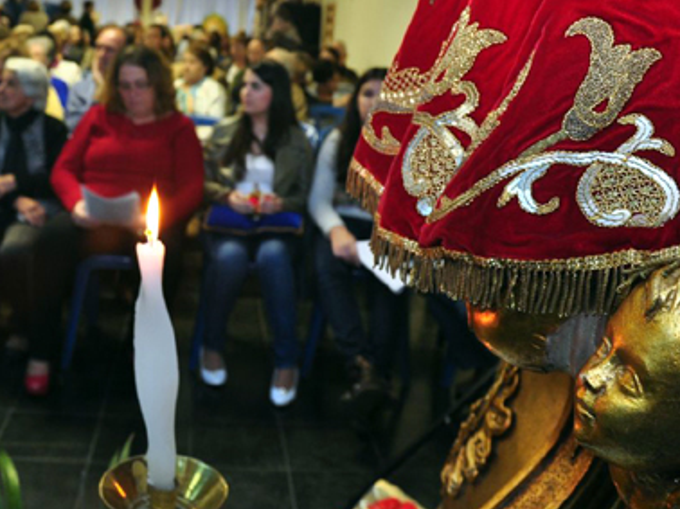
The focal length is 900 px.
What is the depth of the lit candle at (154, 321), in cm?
49.8
